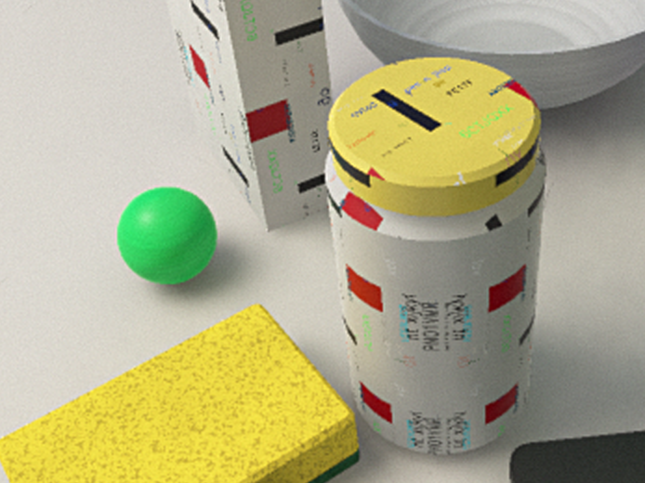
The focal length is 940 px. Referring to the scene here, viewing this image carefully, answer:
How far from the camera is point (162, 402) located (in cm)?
34.2

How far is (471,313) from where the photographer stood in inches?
11.32

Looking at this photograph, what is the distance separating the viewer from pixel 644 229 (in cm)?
41.8

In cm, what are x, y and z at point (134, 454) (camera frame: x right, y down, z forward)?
(-6.4, 7.2, 32.7)

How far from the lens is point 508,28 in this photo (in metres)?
0.543

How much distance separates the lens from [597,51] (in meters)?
0.412

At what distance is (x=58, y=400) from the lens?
0.384 metres

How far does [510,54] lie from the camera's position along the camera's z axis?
411 mm

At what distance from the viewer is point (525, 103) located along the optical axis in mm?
275

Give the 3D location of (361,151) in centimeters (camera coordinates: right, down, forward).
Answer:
(1.1, -2.6, 26.6)

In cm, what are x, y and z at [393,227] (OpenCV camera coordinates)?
(2.0, -0.4, 26.8)

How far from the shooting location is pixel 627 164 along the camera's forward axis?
1.482 ft
